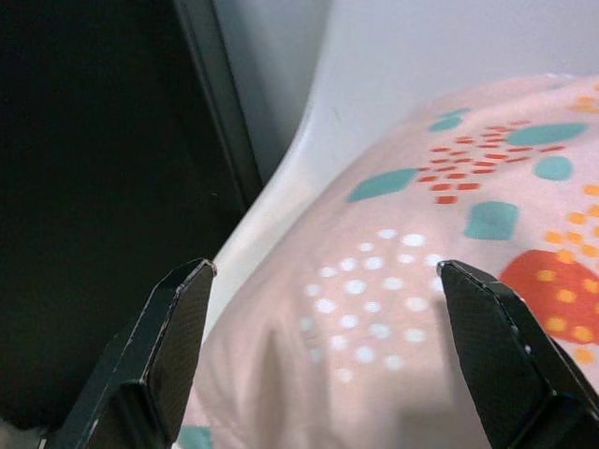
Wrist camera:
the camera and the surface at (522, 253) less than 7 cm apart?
No
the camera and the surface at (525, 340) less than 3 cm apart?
No
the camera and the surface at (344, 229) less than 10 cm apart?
No
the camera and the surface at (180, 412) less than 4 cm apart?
No
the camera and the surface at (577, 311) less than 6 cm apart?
No
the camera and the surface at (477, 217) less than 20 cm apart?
Yes
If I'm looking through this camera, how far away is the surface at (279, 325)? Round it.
16 cm
